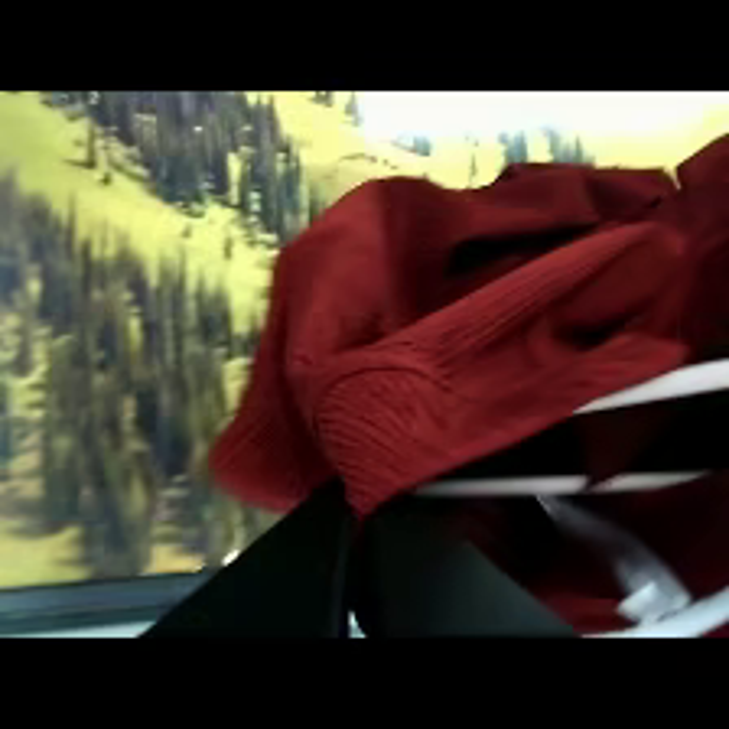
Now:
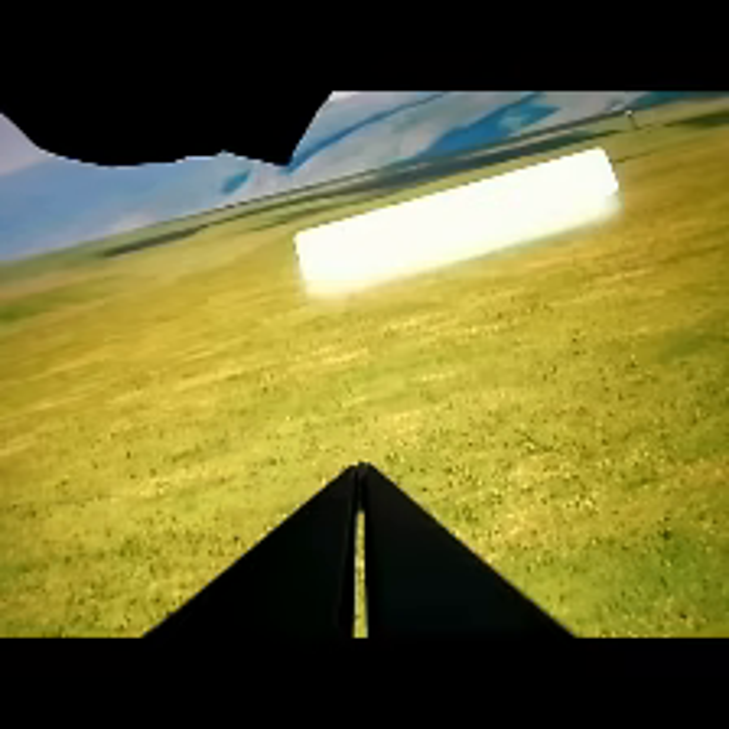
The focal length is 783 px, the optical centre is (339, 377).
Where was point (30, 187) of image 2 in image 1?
out of view
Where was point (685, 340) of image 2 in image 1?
out of view
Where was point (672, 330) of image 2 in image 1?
out of view
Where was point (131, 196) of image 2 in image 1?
out of view
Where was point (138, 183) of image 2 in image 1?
out of view
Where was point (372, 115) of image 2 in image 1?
out of view
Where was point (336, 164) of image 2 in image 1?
out of view
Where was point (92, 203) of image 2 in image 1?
out of view
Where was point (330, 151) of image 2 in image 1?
out of view
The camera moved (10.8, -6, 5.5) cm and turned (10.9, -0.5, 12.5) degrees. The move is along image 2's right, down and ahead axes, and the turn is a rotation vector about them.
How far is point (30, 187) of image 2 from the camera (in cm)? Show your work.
Match in image 1: out of view, so can't triangulate
Estimated depth ~ 53.1 cm
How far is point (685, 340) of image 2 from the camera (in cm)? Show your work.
Match in image 1: out of view, so can't triangulate
Estimated depth ~ 49.4 cm
